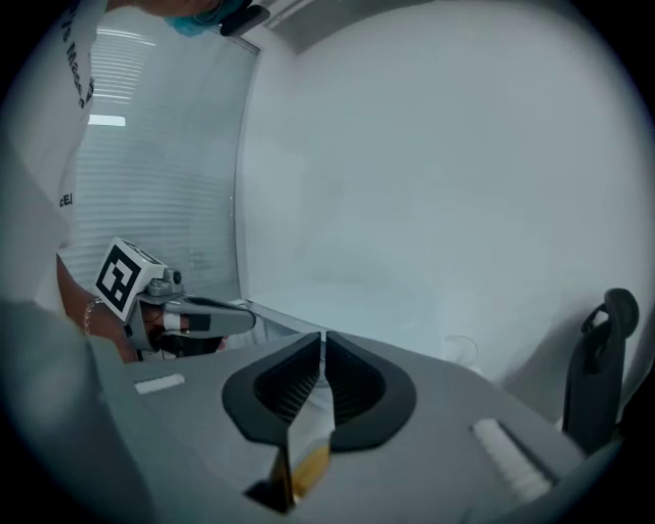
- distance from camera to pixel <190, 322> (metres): 0.125
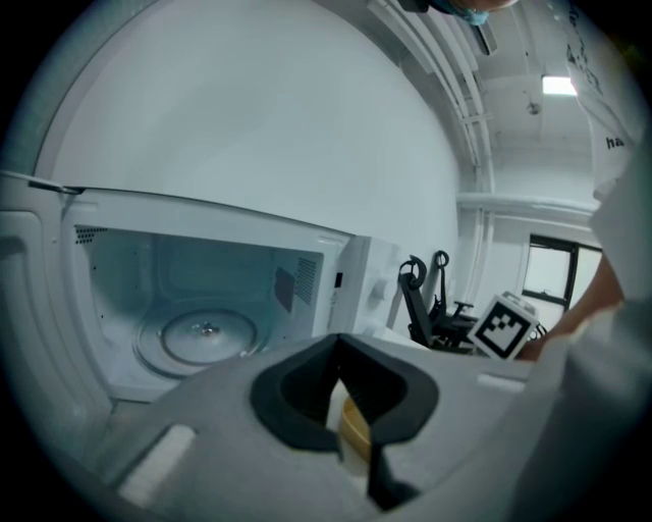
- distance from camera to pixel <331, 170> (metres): 0.579
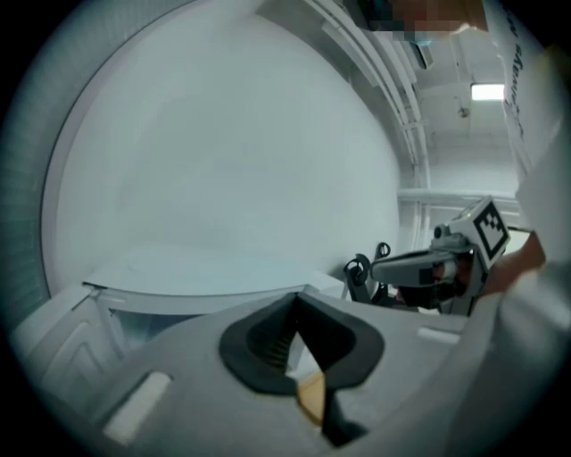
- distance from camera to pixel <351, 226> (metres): 1.045
